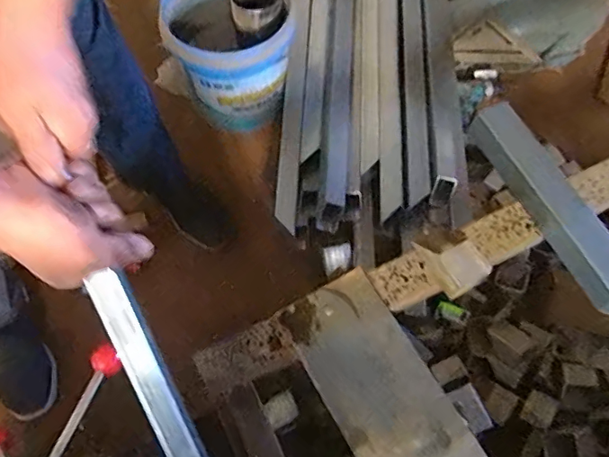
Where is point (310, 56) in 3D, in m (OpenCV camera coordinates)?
(0.013, -0.371, 1.118)

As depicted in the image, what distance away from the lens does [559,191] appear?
1.829ft

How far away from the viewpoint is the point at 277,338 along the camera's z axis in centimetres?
53.2

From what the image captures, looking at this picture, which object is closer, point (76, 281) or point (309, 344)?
point (76, 281)

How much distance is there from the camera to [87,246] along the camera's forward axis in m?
0.41

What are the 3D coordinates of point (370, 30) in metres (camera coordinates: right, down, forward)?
(0.142, -0.431, 1.132)

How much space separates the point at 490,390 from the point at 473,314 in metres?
0.14

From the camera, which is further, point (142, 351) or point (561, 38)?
point (561, 38)

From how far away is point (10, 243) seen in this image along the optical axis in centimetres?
39.8

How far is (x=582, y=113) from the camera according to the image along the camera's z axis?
3.895 ft

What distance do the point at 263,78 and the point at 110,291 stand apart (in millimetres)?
702

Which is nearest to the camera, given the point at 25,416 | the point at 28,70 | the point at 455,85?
the point at 28,70

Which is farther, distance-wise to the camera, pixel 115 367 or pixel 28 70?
pixel 115 367

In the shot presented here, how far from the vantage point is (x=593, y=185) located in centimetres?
61.4

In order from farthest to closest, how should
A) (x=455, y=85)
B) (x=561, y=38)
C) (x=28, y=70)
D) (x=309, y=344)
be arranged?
1. (x=561, y=38)
2. (x=455, y=85)
3. (x=309, y=344)
4. (x=28, y=70)

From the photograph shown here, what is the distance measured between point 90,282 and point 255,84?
0.69 metres

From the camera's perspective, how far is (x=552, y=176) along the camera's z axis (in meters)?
0.57

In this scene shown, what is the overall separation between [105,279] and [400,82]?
0.81m

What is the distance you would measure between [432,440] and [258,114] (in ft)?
2.66

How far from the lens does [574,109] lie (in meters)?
1.20

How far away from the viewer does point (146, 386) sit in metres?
0.44

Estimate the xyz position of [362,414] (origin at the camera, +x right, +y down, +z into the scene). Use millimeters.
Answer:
(57, 182, 499)

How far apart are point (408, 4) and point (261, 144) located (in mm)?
440
